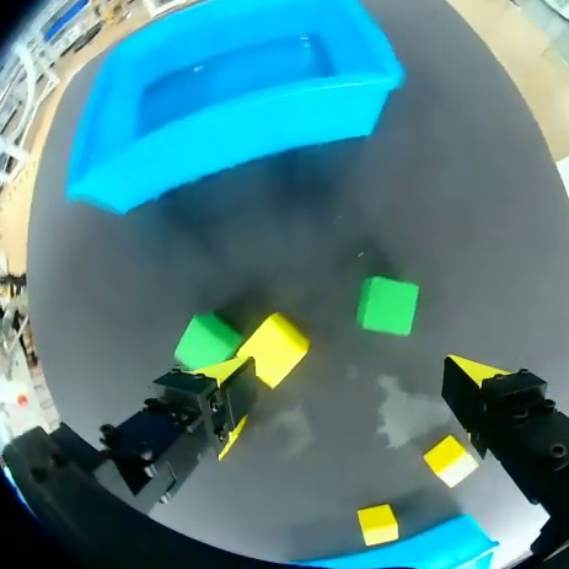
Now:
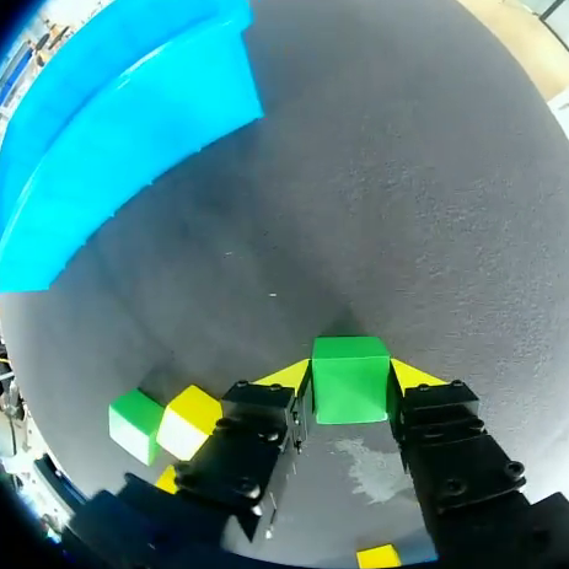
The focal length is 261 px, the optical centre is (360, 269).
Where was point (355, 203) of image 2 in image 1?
[423, 211]
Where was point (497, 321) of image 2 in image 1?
[498, 308]
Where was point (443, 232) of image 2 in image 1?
[472, 242]
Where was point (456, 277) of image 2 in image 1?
[476, 271]
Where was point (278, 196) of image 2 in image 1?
[375, 194]
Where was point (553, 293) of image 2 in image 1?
[539, 300]
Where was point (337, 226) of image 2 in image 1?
[410, 223]
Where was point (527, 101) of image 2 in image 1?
[543, 162]
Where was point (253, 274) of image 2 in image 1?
[350, 241]
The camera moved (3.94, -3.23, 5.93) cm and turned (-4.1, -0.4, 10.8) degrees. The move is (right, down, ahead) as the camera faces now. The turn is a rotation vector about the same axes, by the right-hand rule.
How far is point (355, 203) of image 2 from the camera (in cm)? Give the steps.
Same point in image 1: (423, 211)
Lens distortion: small
Corrected for the turn = (423, 211) rotated by (4.1, 0.4, -10.8) degrees = (412, 180)
Parallax in x = 412 - 355 = 57 px
Pixels from centre = 412 - 360 = 52 px
Depth = (focal length * move right - pixels from centre * move ahead) / parallax = (261 * 3.94 - 52 * 5.93) / 57 = (1028.34 - 308.36) / 57 = 719.98 / 57 = 12.6 cm
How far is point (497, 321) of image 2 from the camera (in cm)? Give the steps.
Same point in image 1: (498, 308)
Lens distortion: too large to triangulate
Depth ~ 12.8 cm
